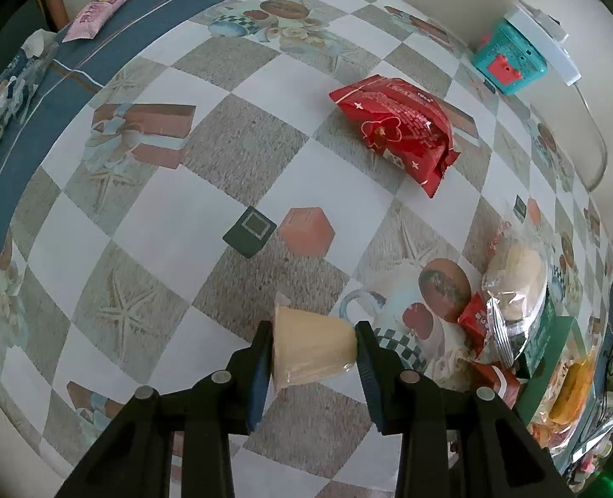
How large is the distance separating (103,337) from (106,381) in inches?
1.13

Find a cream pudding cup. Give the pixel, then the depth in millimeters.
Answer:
(308, 352), 97 millimeters

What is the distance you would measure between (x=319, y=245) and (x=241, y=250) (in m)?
0.043

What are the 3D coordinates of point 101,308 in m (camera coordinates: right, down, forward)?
(-0.122, 0.033, 0.116)

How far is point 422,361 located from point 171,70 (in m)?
0.279

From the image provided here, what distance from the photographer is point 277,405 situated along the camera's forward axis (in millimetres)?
127

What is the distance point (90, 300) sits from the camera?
4.53 inches

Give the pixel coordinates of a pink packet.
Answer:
(95, 11)

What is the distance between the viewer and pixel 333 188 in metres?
0.153

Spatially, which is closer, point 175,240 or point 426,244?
point 175,240

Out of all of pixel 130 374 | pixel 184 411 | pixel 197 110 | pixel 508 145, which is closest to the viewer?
pixel 184 411

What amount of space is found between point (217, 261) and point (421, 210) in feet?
0.436

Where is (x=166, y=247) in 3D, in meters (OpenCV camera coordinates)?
(-0.078, -0.002, 0.130)

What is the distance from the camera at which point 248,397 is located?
0.068 metres

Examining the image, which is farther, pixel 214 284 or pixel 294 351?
pixel 214 284

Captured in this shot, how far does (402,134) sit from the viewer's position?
14.2 cm

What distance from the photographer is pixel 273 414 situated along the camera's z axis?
0.413 ft

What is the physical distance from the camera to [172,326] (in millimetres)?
124

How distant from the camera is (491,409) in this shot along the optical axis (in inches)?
2.03
